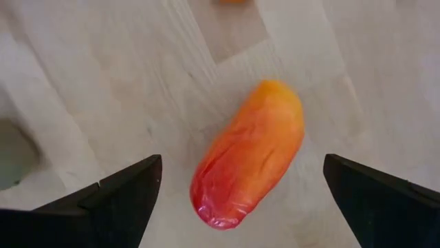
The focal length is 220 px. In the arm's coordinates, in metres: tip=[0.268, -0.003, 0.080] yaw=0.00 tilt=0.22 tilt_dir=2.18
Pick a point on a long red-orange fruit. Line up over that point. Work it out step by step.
Long red-orange fruit: at (250, 153)
Going straight down, the gripper lands at: (244, 143)
Gap right in the picture ≈ 0.004 m
Gap up in the picture ≈ -0.006 m
Picture right, in the arm's axes = (cos(yaw), sin(yaw)) = (cos(0.00), sin(0.00)) = (1.000, 0.000)
Picture up, in the arm's axes = (-sin(yaw), cos(yaw)) = (0.000, 1.000)
Move = gap right × picture right + gap up × picture up = 0.004 × (1.000, 0.000) + (-0.006) × (0.000, 1.000) = (0.004, -0.006) m
Target = tip + move = (0.268, -0.003) + (0.004, -0.006) = (0.272, -0.009) m
Distance to move = √(0.004² + (-0.006)²) = 0.007 m
Lined up already (within 0.02 m)? 0.007 < 0.02, so yes
